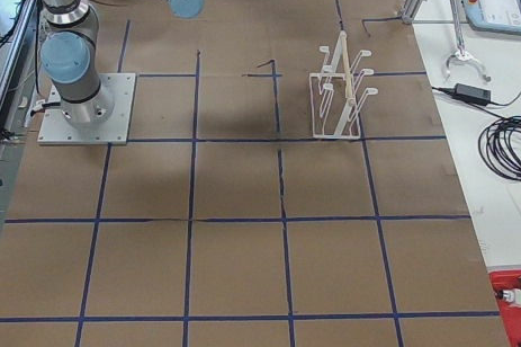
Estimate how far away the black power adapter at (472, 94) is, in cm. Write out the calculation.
Physical size ≈ 11.7 cm
Edge pixels: (453, 90), (491, 97)
Apparent size = √((491 - 453)² + (97 - 90)²) = 39 px
Focal length ≈ 420 px
Depth = focal length · physical size / apparent size = 420 · 11.7 / 39 = 126.0 cm
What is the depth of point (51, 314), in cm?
95.1
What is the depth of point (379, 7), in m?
1.45
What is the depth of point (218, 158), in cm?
115.2
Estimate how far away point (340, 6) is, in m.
1.45
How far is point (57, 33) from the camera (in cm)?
105.1
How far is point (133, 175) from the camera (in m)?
1.13
